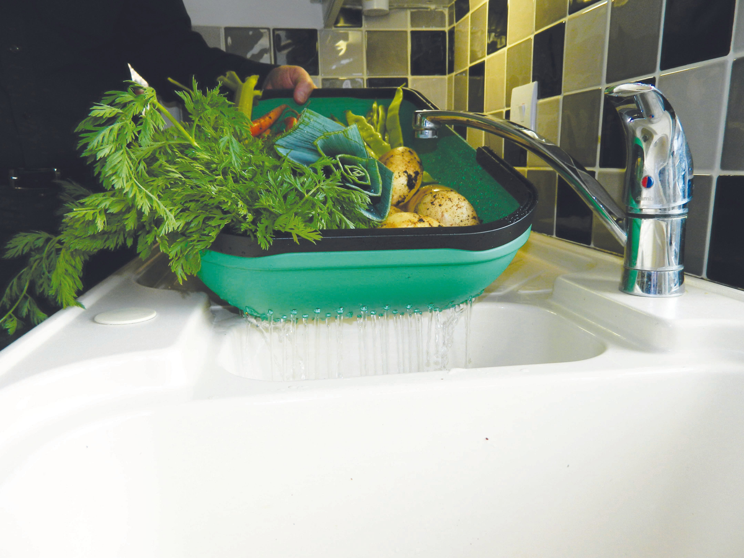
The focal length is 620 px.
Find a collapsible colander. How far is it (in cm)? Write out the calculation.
Pixel: (383, 252)
Edges: (213, 290), (532, 189)
Size in the image = √((532 − 213)² + (290 − 189)²) = 335 px
Actual size ≈ 25.8 cm
Depth = focal length × actual size / size in the image = 620 × 25.8 / 335 = 47.7 cm
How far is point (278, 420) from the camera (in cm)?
39.3
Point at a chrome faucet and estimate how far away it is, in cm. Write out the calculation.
Pixel: (641, 181)
Edges: (418, 110), (684, 226)
Size in the image = √((684 − 418)² + (226 − 110)²) = 290 px
Actual size ≈ 22.8 cm
Depth = focal length × actual size / size in the image = 620 × 22.8 / 290 = 48.7 cm
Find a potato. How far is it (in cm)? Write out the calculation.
Pixel: (447, 209)
Edges: (419, 201), (479, 220)
Size in the image = √((479 − 419)² + (220 − 201)²) = 63 px
Actual size ≈ 5.7 cm
Depth = focal length × actual size / size in the image = 620 × 5.7 / 63 = 56.1 cm
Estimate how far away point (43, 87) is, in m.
0.704
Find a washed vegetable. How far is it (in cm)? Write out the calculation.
Pixel: (403, 172)
Edges: (401, 147), (405, 200)
Size in the image = √((405 − 401)² + (200 − 147)²) = 53 px
Actual size ≈ 5.2 cm
Depth = focal length × actual size / size in the image = 620 × 5.2 / 53 = 60.8 cm
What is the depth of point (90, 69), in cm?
77.3
